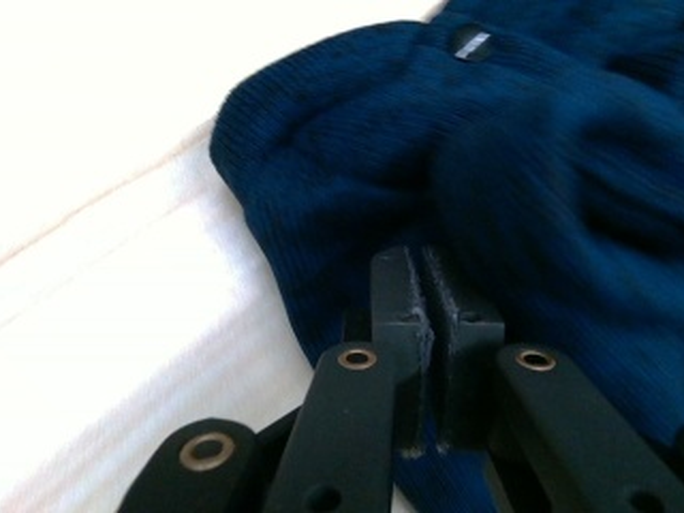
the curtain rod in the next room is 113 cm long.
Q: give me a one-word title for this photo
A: fabric
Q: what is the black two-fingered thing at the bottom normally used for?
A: it's used for gripping and picking things up.
Q: In three-dimensional space, how far apart are the spot at pixel x=343, y=219 and the blue knit located at x=522, y=204? No need to be exact.
A: 4 centimeters
Q: Who is nearer to the camera, the spot at pixel x=291, y=383 or the spot at pixel x=441, y=300?
A: the spot at pixel x=441, y=300
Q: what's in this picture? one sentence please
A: a black robot gripper is closed over some bunched-up dark blue ribbed fabric lying on a white surface.
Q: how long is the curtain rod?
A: the curtain rod is 113 cm long.
